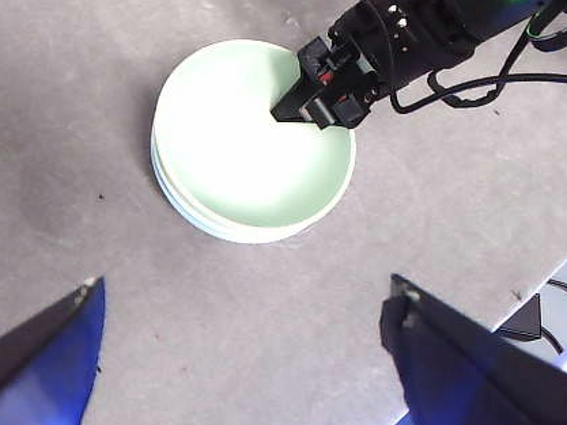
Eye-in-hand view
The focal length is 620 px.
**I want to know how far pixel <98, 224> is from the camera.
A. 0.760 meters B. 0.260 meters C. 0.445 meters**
C

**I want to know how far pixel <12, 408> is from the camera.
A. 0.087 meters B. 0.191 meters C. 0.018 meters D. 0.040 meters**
A

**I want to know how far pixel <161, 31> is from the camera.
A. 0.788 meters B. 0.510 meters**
B

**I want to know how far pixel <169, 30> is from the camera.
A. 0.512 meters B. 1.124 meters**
A

